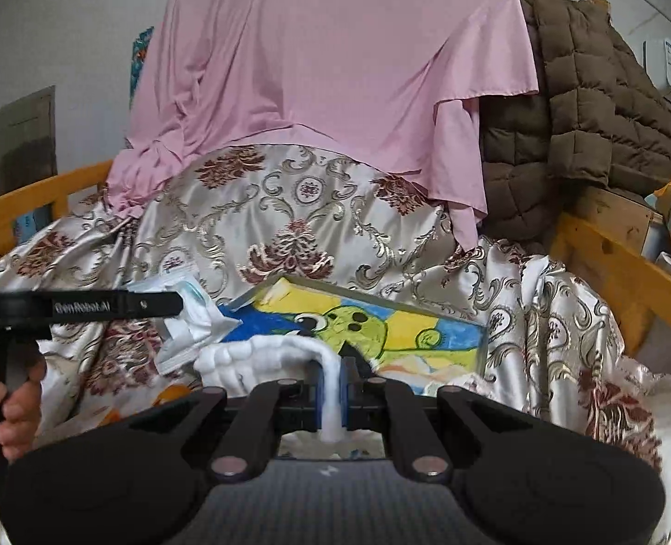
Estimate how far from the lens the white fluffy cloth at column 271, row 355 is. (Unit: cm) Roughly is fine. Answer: ~15 cm
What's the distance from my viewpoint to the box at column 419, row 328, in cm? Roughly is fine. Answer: ~47 cm
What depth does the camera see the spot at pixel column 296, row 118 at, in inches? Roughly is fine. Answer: ~35 in
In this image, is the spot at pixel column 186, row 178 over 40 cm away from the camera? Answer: yes
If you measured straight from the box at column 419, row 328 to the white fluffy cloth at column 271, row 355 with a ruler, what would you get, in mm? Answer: ~357 mm
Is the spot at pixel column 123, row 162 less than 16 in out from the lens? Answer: no
